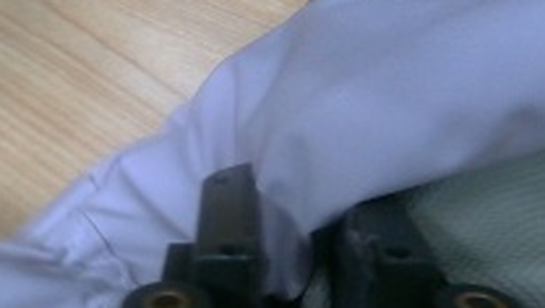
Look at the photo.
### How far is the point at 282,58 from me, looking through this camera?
About 11.3 centimeters.

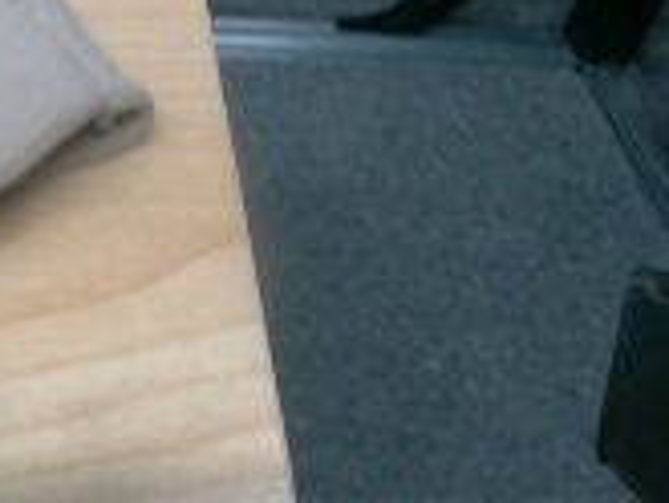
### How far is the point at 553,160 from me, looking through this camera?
About 120.9 centimeters.

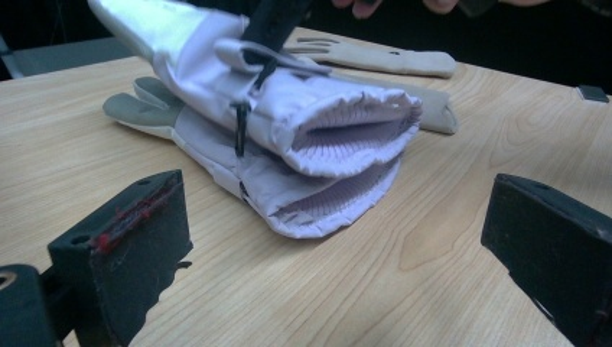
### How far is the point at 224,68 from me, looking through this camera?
About 18.5 centimeters.

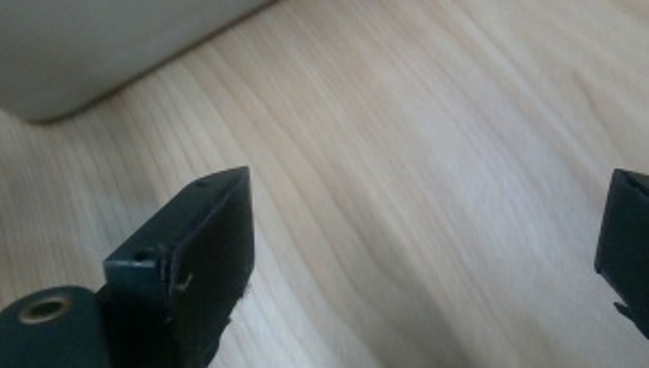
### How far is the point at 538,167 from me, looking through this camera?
About 15.0 centimeters.

